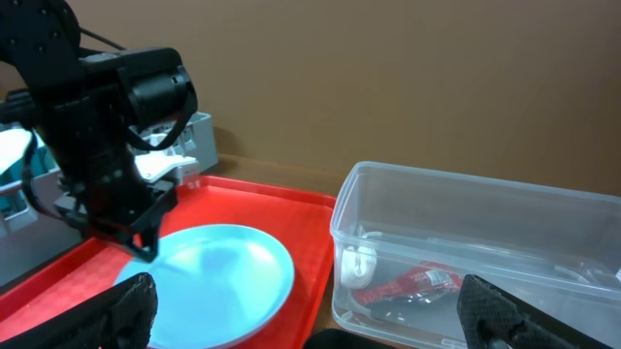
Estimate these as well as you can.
> In which direction and by how much should the end effector translate sideways to align with the pale blue plate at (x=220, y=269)?
Options: 10 cm to the right | 10 cm to the left
10 cm to the left
> How much approach distance remains between the fingertips and the pale blue plate?
Options: 21 cm | 35 cm
21 cm
> Along the approach direction, how far is the red wrapper past the fingertips?
Options: 16 cm | 32 cm | 7 cm | 4 cm
16 cm
> Looking at the gripper, is the red wrapper off to its left or its right?
Options: left | right
right
